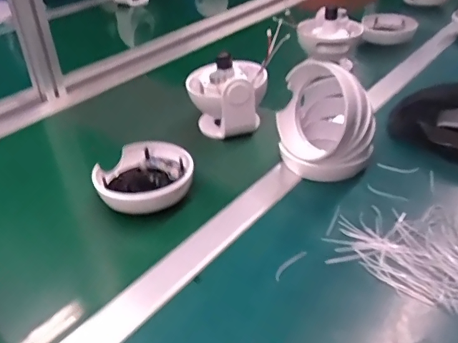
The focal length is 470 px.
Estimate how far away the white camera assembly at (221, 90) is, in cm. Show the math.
Opposite edges: (223, 51), (222, 139)
True size: about 13.1 cm
Size in pixels = sqrt((223 - 222)^2 + (139 - 51)^2) = 88 px
Distance = focal length * true size / size in pixels = 470 * 13.1 / 88 = 70.0 cm
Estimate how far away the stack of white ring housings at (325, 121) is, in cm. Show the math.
Opposite edges: (325, 61), (325, 182)
True size: about 15.2 cm
Size in pixels = 182 - 61 = 121 px
Distance = focal length * true size / size in pixels = 470 * 15.2 / 121 = 59.0 cm
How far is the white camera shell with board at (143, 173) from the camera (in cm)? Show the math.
Opposite edges: (90, 177), (193, 177)
True size: about 12.5 cm
Size in pixels = 193 - 90 = 103 px
Distance = focal length * true size / size in pixels = 470 * 12.5 / 103 = 57.0 cm
